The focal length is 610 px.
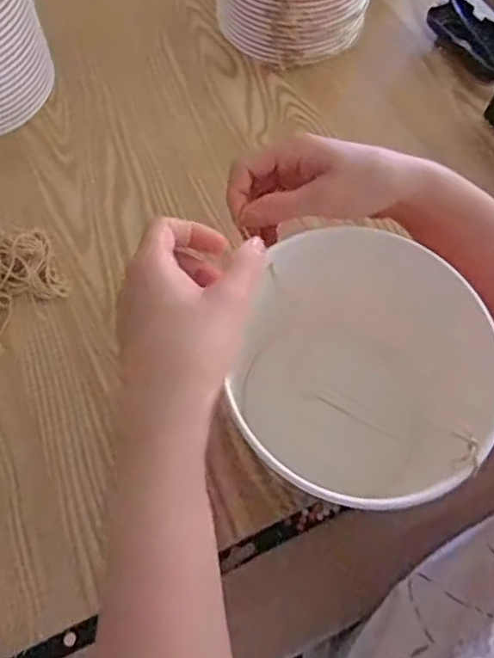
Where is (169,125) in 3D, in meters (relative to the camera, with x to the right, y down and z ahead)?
(-0.078, -0.206, 0.581)

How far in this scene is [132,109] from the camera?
1.946 feet

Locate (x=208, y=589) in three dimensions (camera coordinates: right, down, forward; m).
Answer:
(-0.027, 0.162, 0.443)

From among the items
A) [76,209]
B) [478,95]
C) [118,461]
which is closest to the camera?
[118,461]

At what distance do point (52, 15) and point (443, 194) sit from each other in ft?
1.67

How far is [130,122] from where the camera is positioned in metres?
0.59

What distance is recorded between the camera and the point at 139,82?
23.87 inches

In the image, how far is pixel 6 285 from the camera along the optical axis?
50.2 centimetres

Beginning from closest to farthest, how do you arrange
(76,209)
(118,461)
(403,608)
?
(403,608), (118,461), (76,209)

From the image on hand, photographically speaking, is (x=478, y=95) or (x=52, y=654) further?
(x=478, y=95)

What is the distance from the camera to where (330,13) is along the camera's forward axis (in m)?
0.55

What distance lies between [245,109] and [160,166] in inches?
4.28

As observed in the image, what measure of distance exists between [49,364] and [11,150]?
22.6 centimetres

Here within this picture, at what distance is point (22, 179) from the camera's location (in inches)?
21.95

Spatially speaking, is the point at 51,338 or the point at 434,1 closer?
the point at 51,338

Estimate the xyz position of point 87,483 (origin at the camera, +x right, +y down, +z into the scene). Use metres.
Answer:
(-0.117, 0.106, 0.471)

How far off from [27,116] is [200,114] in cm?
17.4

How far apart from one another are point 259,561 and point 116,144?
378mm

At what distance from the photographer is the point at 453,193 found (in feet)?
1.30

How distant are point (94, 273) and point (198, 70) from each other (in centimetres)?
25.3

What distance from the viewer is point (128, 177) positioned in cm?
55.8

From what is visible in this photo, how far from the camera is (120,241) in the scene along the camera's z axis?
53.7 cm
